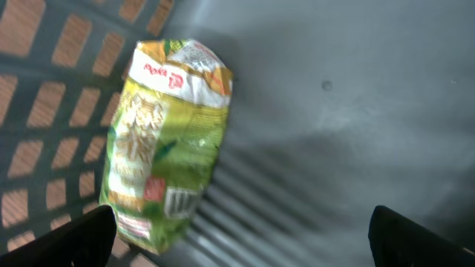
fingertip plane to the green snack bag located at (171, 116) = 7.1 cm
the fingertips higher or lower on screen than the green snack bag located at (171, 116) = lower
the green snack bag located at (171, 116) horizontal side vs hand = left
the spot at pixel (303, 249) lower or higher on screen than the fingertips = lower
